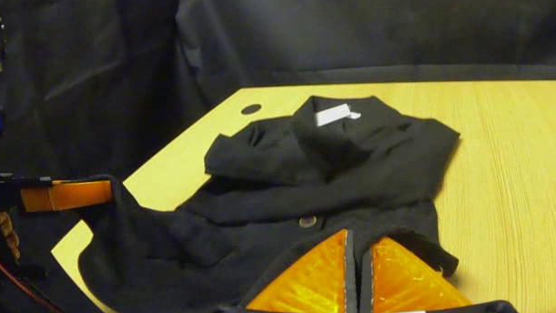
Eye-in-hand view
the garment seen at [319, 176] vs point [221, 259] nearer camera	point [221, 259]
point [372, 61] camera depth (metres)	0.809
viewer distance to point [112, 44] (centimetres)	78.0
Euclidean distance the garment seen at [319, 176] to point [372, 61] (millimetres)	594
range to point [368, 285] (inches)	3.8
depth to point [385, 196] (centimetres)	31.9
